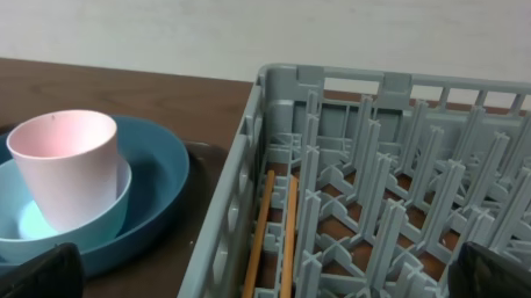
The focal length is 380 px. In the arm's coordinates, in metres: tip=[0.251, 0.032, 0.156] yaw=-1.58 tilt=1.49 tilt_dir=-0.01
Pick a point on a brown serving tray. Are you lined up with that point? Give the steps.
Brown serving tray: at (129, 295)
Spot straight below the gripper: below the picture
Gap right in the picture ≈ -0.094 m
Gap up in the picture ≈ 0.115 m
Picture right, in the arm's axes = (cos(yaw), sin(yaw)) = (cos(-1.58), sin(-1.58)) = (-0.009, -1.000)
Picture up, in the arm's axes = (-sin(yaw), cos(yaw)) = (1.000, -0.009)
Move = gap right * picture right + gap up * picture up = -0.094 * (-0.009, -1.000) + 0.115 * (1.000, -0.009) = (0.116, 0.093) m
Target = tip + move = (0.251, 0.032) + (0.116, 0.093) = (0.367, 0.125) m
Length of the move = sqrt(0.116^2 + 0.093^2) = 0.149 m
Lined up (within 0.02 m)? 0.149 >= 0.02, so no
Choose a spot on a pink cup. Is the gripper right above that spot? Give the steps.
Pink cup: at (62, 145)
Spot straight below the gripper: below the picture
Gap right in the picture ≈ -0.167 m
Gap up in the picture ≈ 0.205 m
Picture right, in the arm's axes = (cos(yaw), sin(yaw)) = (cos(-1.58), sin(-1.58)) = (-0.009, -1.000)
Picture up, in the arm's axes = (-sin(yaw), cos(yaw)) = (1.000, -0.009)
Move = gap right * picture right + gap up * picture up = -0.167 * (-0.009, -1.000) + 0.205 * (1.000, -0.009) = (0.207, 0.165) m
Target = tip + move = (0.251, 0.032) + (0.207, 0.165) = (0.458, 0.197) m
Length of the move = sqrt(0.207^2 + 0.165^2) = 0.265 m
Lined up (within 0.02 m)? 0.265 >= 0.02, so no
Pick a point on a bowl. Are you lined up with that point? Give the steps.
Bowl: at (2, 216)
Spot straight below the gripper: below the picture
Gap right in the picture ≈ -0.211 m
Gap up in the picture ≈ 0.168 m
Picture right, in the arm's axes = (cos(yaw), sin(yaw)) = (cos(-1.58), sin(-1.58)) = (-0.009, -1.000)
Picture up, in the arm's axes = (-sin(yaw), cos(yaw)) = (1.000, -0.009)
Move = gap right * picture right + gap up * picture up = -0.211 * (-0.009, -1.000) + 0.168 * (1.000, -0.009) = (0.170, 0.209) m
Target = tip + move = (0.251, 0.032) + (0.170, 0.209) = (0.421, 0.241) m
Length of the move = sqrt(0.170^2 + 0.209^2) = 0.269 m
Lined up (within 0.02 m)? 0.269 >= 0.02, so no
